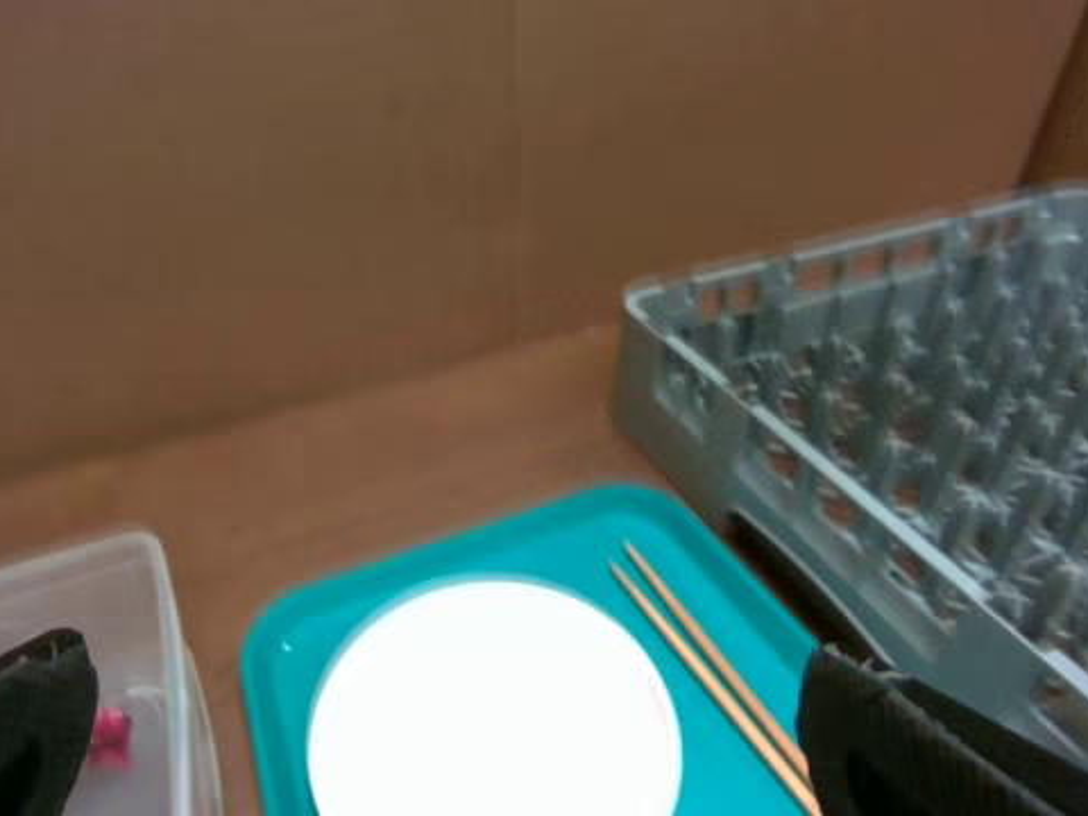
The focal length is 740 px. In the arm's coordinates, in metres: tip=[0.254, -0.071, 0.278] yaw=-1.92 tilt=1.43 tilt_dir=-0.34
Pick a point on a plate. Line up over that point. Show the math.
Plate: at (495, 701)
Spot straight below the gripper: below the picture
Offset right in the picture ≈ 0.007 m
Offset up in the picture ≈ 0.183 m
Picture right, in the arm's axes = (cos(yaw), sin(yaw)) = (cos(-1.92), sin(-1.92)) = (-0.342, -0.940)
Picture up, in the arm's axes = (-sin(yaw), cos(yaw)) = (0.940, -0.342)
Move = offset right × picture right + offset up × picture up = 0.007 × (-0.342, -0.940) + 0.183 × (0.940, -0.342) = (0.170, -0.069) m
Goal = tip + move = (0.254, -0.071) + (0.170, -0.069) = (0.424, -0.140) m
Distance to move = √(0.170² + (-0.069)²) = 0.183 m
Lined up before moving (within 0.02 m)? 0.183 ≥ 0.02, so no
